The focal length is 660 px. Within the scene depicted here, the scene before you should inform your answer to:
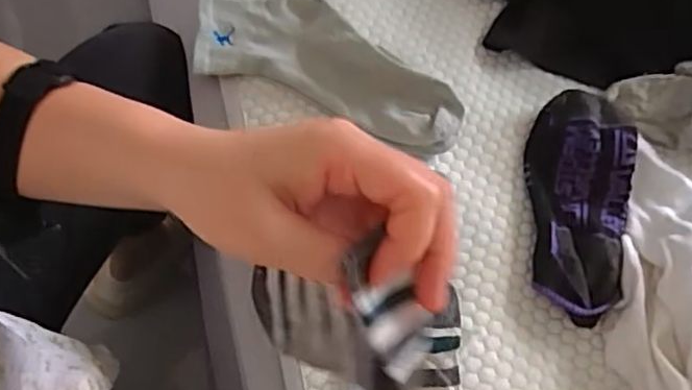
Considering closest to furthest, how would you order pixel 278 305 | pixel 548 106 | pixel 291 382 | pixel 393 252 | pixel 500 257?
pixel 393 252 → pixel 278 305 → pixel 291 382 → pixel 500 257 → pixel 548 106

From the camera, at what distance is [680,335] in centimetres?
46.6

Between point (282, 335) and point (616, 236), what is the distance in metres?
0.265

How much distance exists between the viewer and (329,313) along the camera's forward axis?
35.0cm

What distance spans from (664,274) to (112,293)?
2.229ft

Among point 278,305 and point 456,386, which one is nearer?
point 278,305

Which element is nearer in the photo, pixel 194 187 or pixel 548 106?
pixel 194 187

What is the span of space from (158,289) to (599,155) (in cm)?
60.0

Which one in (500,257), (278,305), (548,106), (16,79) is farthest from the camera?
(548,106)

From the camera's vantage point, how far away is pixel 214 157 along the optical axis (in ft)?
0.893

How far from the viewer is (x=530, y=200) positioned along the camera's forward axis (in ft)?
1.747

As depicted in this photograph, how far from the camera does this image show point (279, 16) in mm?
541

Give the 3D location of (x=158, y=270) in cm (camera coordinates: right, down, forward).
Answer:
(-25.4, 10.2, 88.1)

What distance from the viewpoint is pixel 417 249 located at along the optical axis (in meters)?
0.266

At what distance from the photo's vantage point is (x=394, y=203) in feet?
0.855

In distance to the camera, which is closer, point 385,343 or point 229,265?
point 385,343

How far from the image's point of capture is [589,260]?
49.2cm

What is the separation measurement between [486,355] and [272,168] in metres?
0.270

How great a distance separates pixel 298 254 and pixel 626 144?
352 mm

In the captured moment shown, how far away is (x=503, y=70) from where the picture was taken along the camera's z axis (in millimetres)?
587

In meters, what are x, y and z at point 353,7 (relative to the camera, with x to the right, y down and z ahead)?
(0.006, -0.167, 0.580)

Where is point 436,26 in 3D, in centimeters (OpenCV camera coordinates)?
(7.9, -15.0, 58.8)

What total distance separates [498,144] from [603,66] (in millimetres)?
126
